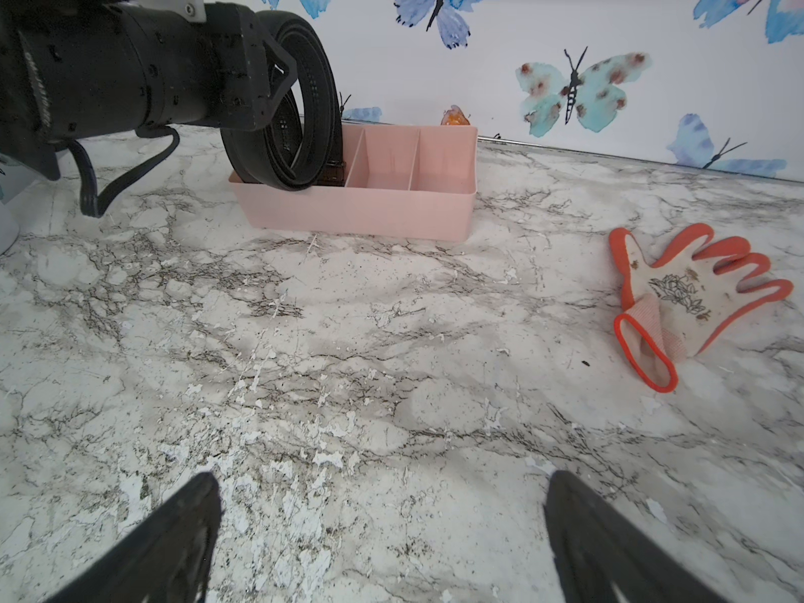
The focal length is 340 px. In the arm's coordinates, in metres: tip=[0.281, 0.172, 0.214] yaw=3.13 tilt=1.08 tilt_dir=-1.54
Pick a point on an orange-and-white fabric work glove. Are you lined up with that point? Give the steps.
Orange-and-white fabric work glove: at (688, 298)
Going straight down, the gripper lands at: (394, 531)
Gap right in the picture ≈ 0.287 m
Gap up in the picture ≈ 0.176 m
Picture right, in the arm's axes = (cos(yaw), sin(yaw)) = (cos(3.13), sin(3.13)) = (-1.000, 0.012)
Picture up, in the arm's axes = (-sin(yaw), cos(yaw)) = (-0.012, -1.000)
Move = gap right × picture right + gap up × picture up = 0.287 × (-1.000, 0.012) + 0.176 × (-0.012, -1.000) = (-0.289, -0.173) m
Target = tip + move = (0.281, 0.172) + (-0.289, -0.173) = (-0.008, -0.001) m
Distance to move = √((-0.289)² + (-0.173)²) = 0.337 m
Lined up (within 0.02 m)? 0.337 ≥ 0.02, so no
